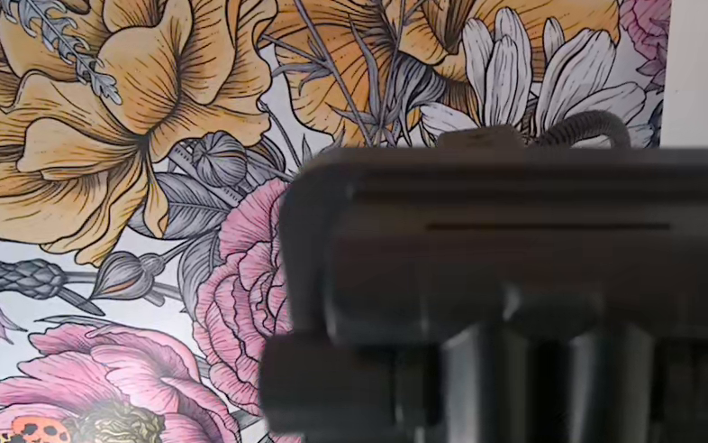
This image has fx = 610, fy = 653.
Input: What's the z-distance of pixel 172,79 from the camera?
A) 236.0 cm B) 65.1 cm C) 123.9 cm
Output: B) 65.1 cm
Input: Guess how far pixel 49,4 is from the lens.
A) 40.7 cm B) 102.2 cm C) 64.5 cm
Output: C) 64.5 cm
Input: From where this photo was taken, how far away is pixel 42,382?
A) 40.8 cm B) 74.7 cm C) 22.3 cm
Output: B) 74.7 cm
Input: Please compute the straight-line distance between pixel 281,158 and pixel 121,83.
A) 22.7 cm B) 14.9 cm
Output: B) 14.9 cm
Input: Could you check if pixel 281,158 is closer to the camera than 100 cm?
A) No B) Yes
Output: B) Yes
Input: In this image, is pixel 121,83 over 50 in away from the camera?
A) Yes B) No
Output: B) No
